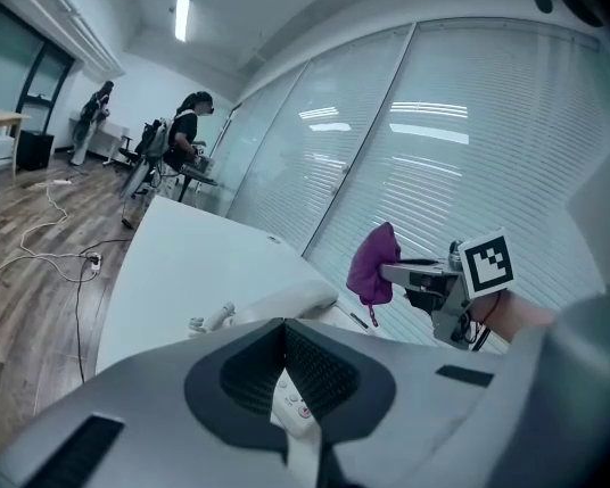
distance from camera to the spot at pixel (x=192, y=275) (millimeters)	261
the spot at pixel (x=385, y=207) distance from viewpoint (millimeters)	596
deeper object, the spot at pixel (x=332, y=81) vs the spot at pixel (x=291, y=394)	spot at pixel (x=332, y=81)
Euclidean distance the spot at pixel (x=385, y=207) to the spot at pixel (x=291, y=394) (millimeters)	610
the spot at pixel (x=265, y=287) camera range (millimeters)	376
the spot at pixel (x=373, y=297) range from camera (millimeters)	283
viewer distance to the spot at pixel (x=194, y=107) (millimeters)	1128
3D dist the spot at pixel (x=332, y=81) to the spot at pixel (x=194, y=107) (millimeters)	1259
